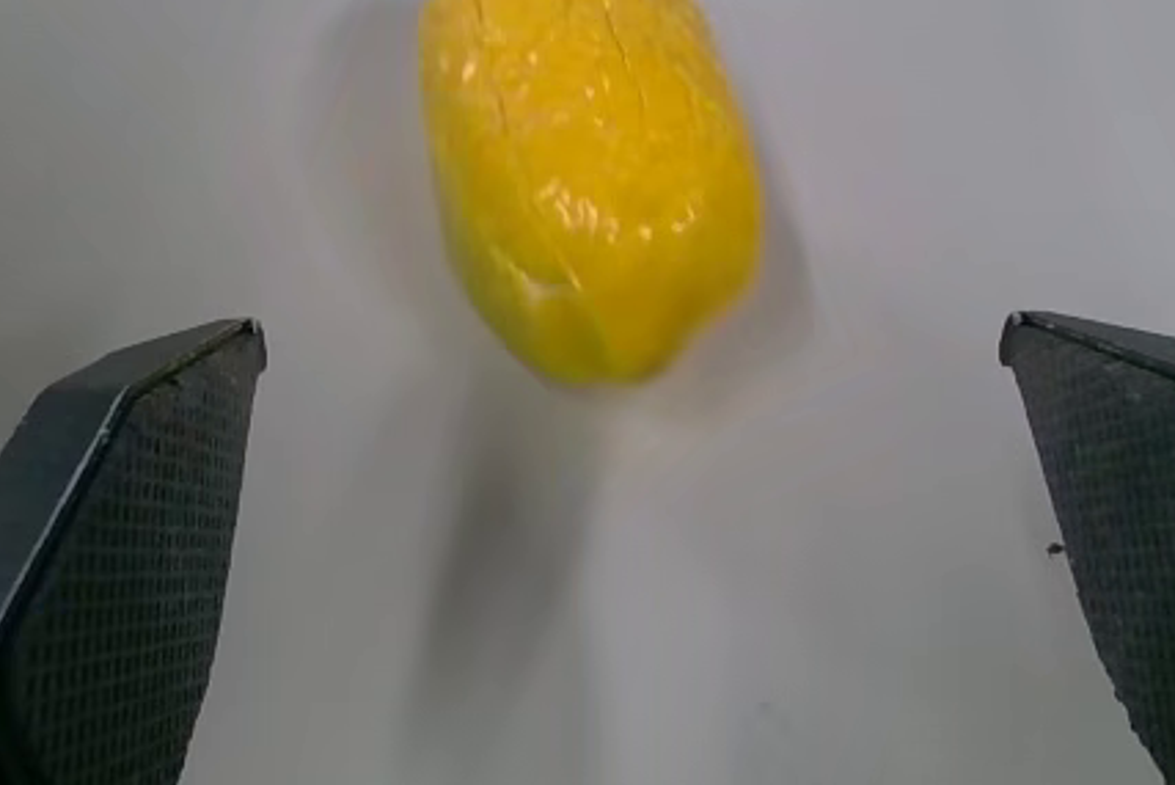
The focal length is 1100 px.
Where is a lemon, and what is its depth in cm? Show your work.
Location: (590, 152)
Endpoints: (435, 188), (744, 122)
Span in pixels = √((744 − 435)² + (188 − 122)²) = 316 px
Physical span ≈ 4.5 cm
Distance = focal length × physical span ÷ span in pixels = 1100 × 4.5 ÷ 316 = 15.7 cm
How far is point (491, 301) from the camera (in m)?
0.154
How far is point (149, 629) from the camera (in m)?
0.074
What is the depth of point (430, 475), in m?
0.148
